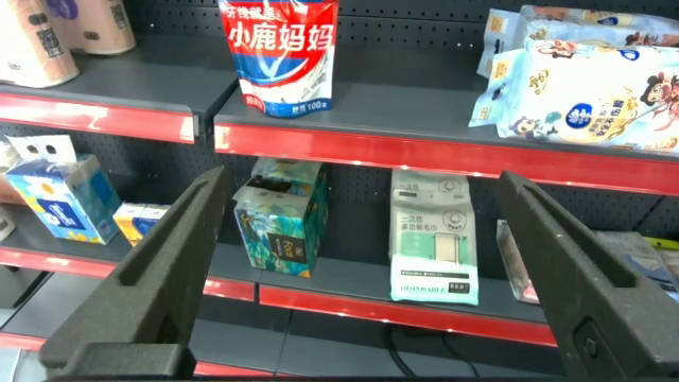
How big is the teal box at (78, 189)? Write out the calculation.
Physical size ≈ 16.9 cm
Endpoints: (41, 220), (102, 170)
Size in the image = √((102 - 41)² + (220 - 170)²) = 79 px
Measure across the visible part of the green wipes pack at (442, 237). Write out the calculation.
Physical size ≈ 16.7 cm
Endpoints: (390, 237), (474, 237)
Size in the image = 474 - 390 = 84 px
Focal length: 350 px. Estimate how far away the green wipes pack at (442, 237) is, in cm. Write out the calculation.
Depth = focal length · physical size / size in the image = 350 · 16.7 / 84 = 69.6 cm
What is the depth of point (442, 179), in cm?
74.3
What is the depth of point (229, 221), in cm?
83.0
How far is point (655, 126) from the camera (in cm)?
38.6
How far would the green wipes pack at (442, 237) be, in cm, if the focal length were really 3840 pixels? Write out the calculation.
Depth = focal length · physical size / size in the image = 3840 · 16.7 / 84 = 763.4 cm
